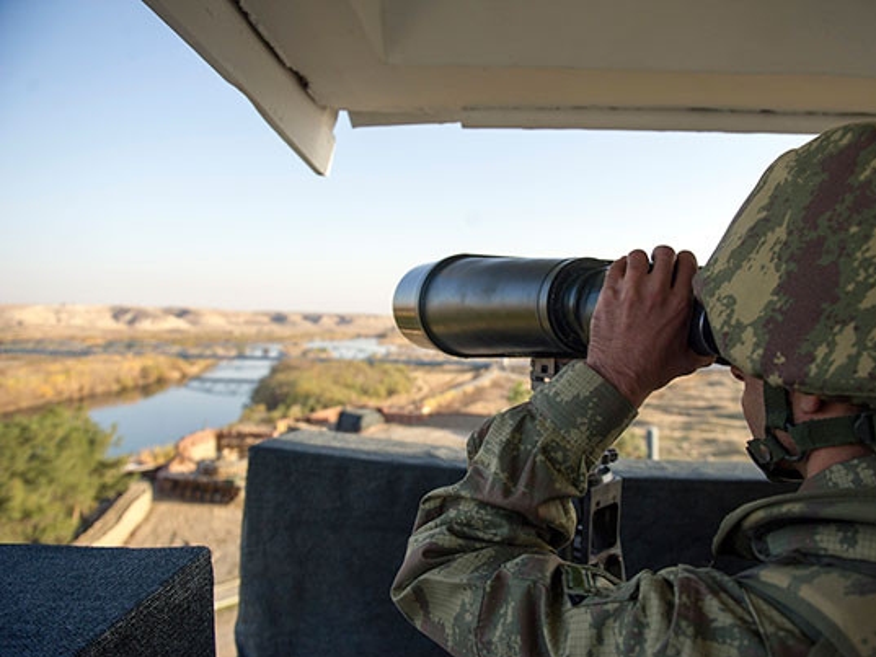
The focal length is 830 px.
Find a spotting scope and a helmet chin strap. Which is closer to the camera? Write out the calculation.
Spotting scope: pixel (511, 307), depth ≈ 99.6 cm
Helmet chin strap: pixel (875, 434), depth ≈ 66.9 cm
Depths: 66.9 < 99.6
Closer to the camera: helmet chin strap
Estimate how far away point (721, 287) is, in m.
0.722
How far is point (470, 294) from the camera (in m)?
1.043
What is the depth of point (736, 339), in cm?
70.1
